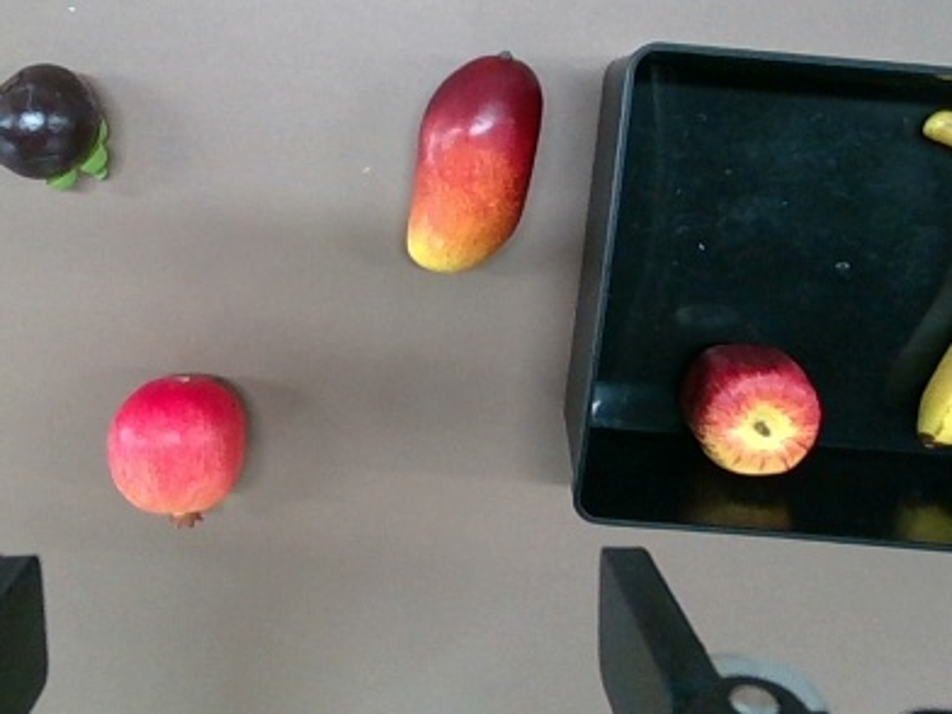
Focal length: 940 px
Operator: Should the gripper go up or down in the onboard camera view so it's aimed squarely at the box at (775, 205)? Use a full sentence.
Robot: Per the wrist feed, pointing the jaws at the box needs a move up.
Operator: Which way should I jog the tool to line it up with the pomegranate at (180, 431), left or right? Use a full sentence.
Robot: Horizontally, the pomegranate at (180, 431) is offset from the gripper to the left.
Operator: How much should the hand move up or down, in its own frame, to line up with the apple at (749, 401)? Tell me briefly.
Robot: It's 0.065 m down.
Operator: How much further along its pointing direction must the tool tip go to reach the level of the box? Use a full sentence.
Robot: The gripper's remaining advance to be level with the box is 0.381 m.
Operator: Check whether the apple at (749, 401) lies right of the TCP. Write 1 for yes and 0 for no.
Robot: 1
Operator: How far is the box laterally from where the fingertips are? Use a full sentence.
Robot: To be in line with the box, the fingertips should slide 0.234 m right.
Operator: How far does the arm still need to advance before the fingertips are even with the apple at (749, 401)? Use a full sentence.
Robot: Only counting the approach direction, the apple at (749, 401) is forward of the fingertip plane by 0.330 m.
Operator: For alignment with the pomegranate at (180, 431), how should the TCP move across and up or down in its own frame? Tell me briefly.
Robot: Move 0.103 m left and 0.086 m down.
